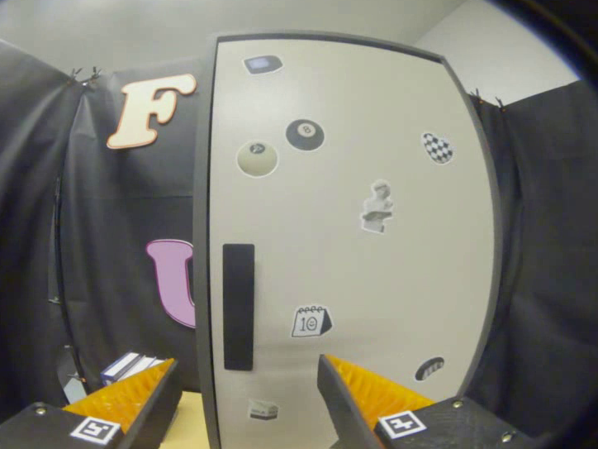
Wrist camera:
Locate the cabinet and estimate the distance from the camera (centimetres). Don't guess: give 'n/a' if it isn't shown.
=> (352,278), 27.1 centimetres
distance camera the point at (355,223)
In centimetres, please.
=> 27.7 centimetres
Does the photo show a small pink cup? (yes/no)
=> no
